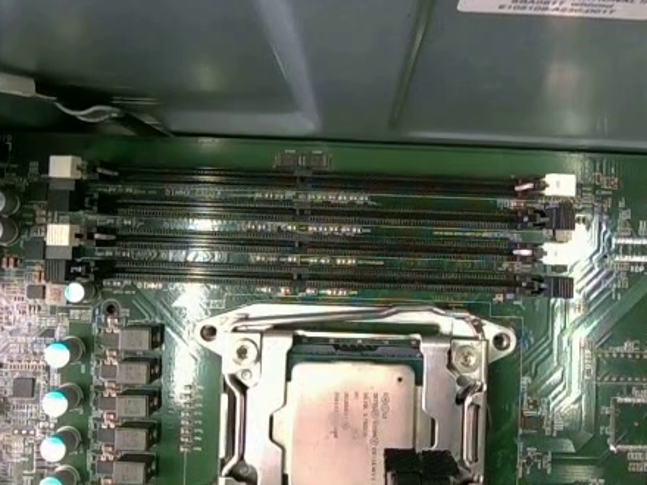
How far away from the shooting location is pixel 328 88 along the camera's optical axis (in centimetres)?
13.4

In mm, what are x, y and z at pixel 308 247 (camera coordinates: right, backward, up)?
(-5, -187, -2)

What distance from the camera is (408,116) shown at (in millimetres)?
157

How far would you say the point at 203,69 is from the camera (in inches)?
5.24

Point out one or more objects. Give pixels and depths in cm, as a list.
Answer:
- board (640,368): 18.2 cm
- cover (272,400): 18.3 cm
- chip (341,434): 18.1 cm

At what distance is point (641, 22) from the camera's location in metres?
0.085

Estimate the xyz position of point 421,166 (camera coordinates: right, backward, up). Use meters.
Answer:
(0.032, -0.187, 0.025)

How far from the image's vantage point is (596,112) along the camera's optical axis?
0.139 metres

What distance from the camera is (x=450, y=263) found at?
18.4 cm

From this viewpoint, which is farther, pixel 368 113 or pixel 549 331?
pixel 549 331

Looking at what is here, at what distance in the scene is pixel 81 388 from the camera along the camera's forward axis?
0.194 m

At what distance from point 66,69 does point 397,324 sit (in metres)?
0.116

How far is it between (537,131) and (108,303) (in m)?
0.144

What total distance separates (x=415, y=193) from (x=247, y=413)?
0.286ft

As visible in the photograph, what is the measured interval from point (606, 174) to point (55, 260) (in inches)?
6.84

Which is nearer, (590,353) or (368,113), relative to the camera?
(368,113)

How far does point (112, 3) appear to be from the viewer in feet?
0.318
